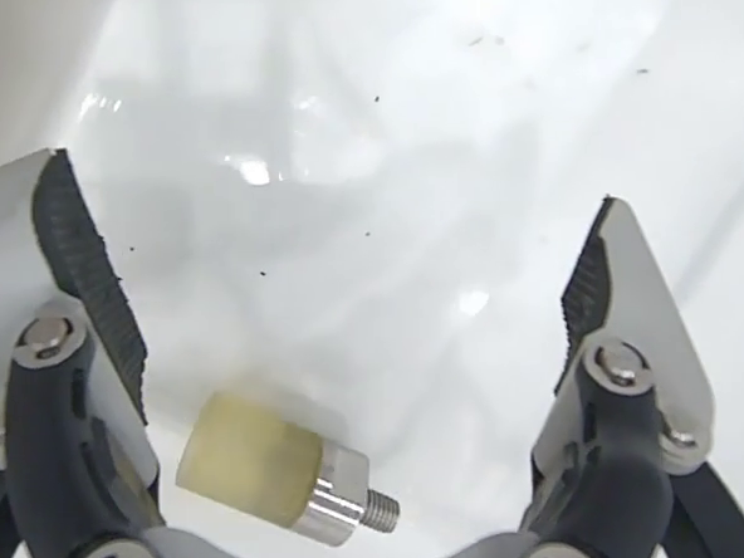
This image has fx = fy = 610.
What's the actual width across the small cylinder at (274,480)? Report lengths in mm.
approx. 26 millimeters

